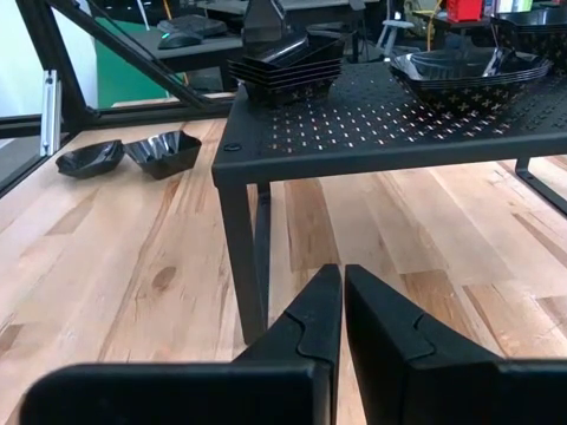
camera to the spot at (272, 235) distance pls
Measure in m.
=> 0.385 metres.
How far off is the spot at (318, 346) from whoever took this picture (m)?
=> 0.062 metres.
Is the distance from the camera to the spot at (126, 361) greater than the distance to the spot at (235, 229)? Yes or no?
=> Yes.
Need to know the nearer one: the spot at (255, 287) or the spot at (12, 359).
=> The spot at (255, 287).
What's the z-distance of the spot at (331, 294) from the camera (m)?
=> 0.084 metres.
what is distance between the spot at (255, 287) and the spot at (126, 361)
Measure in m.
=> 0.112 metres.
